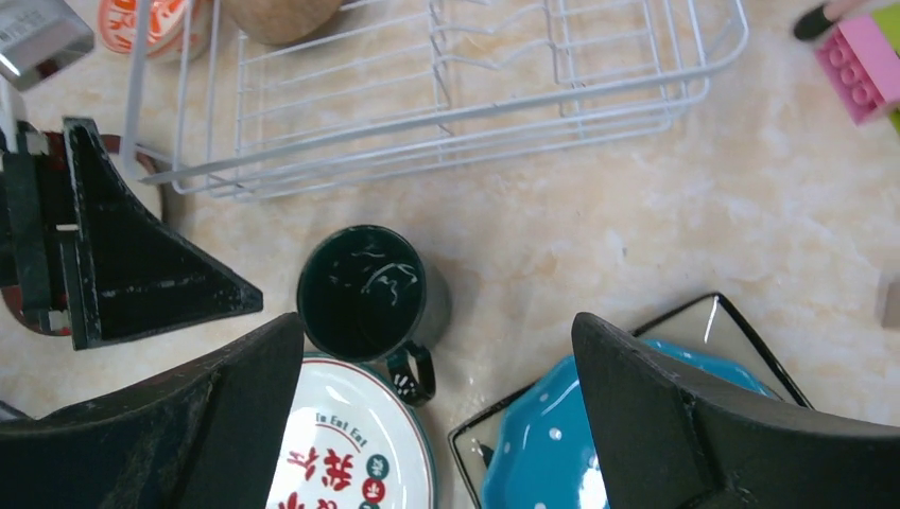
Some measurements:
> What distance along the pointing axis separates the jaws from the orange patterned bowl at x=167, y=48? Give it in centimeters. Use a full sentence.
The remaining forward travel before the fingers are even with the orange patterned bowl at x=167, y=48 is 35.4 centimeters.
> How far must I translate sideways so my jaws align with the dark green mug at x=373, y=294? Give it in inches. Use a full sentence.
Centering the tool tip on the dark green mug at x=373, y=294 calls for a sideways translation of 2.2 inches left.
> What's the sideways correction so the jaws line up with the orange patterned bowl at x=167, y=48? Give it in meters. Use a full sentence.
Compared with the fingertips, the orange patterned bowl at x=167, y=48 sits off to the side by 0.266 meters left.
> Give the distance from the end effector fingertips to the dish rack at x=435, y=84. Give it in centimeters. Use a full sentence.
Measured at the fingertips, my distance to the dish rack at x=435, y=84 is 31.1 centimeters.
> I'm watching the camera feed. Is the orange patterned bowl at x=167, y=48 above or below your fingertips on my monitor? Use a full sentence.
In the image, the orange patterned bowl at x=167, y=48 is above the fingertips.
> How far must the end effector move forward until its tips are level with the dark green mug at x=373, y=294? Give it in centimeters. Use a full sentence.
Along the gripper's pointing direction, the dark green mug at x=373, y=294 lies ahead of the fingertips by 13.2 centimeters.
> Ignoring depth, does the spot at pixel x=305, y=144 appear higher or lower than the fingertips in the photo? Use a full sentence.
The spot at pixel x=305, y=144 is higher in the photo.
